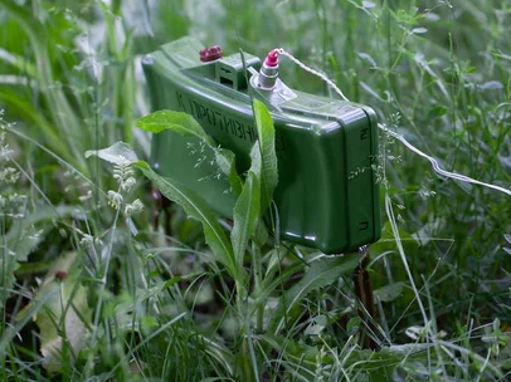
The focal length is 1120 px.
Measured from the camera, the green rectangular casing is 73.4 centimetres away.
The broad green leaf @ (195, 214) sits 78.5 centimetres from the camera.
